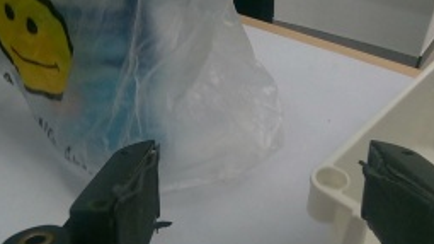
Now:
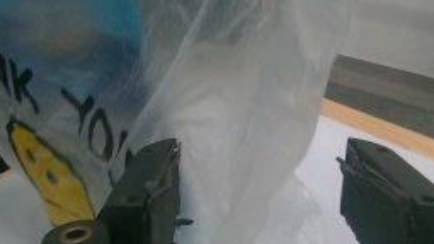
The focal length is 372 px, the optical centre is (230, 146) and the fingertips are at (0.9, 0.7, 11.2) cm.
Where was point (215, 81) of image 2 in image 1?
out of view
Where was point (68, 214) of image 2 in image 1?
[46, 69]
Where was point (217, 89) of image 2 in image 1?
out of view
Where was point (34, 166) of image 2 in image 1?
[13, 24]
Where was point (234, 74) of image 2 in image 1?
out of view
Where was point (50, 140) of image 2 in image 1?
out of view
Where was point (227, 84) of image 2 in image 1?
out of view
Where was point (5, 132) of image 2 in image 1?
out of view
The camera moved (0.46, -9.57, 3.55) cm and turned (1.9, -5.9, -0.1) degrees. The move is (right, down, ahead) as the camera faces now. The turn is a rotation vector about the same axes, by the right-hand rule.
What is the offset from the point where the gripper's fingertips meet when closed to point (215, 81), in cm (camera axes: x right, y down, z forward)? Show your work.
Match in image 1: out of view, so can't triangulate
Estimated depth ≈ 12.3 cm
Right of the camera = (x − centre x) × depth / focal length = (215 − 230) × 12.3 / 372 = -0.5 cm
Down from the camera = (y − centre y) × depth / focal length = (81 − 146) × 12.3 / 372 = -2.1 cm
From the fingertips = (right, down, depth) − fingertips = (-0.5, -2.1, 12.3) − (0.9, 0.7, 11.2) = (-1.4, -2.8, 1.1) cm
Between the fingers? no
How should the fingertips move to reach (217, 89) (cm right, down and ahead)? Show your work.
Match in image 1: out of view, so can't triangulate
Estimated depth ≈ 12.4 cm
Right of the camera = (x − centre x) × depth / focal length = (217 − 230) × 12.4 / 372 = -0.4 cm
Down from the camera = (y − centre y) × depth / focal length = (89 − 146) × 12.4 / 372 = -1.9 cm
From the fingertips = (right, down, depth) − fingertips = (-0.4, -1.9, 12.4) − (0.9, 0.7, 11.2) = (-1.3, -2.6, 1.2) cm
Between the fingers? no
